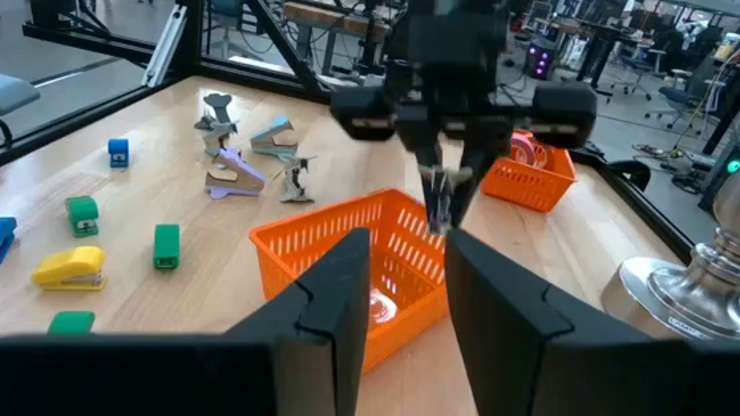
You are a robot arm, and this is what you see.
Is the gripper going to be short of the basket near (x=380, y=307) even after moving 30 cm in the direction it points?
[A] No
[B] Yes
[A] No
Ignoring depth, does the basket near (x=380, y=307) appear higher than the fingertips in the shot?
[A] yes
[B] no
[B] no
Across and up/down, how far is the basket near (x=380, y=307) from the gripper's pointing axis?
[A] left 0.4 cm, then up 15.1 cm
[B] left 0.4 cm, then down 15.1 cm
[B] left 0.4 cm, then down 15.1 cm
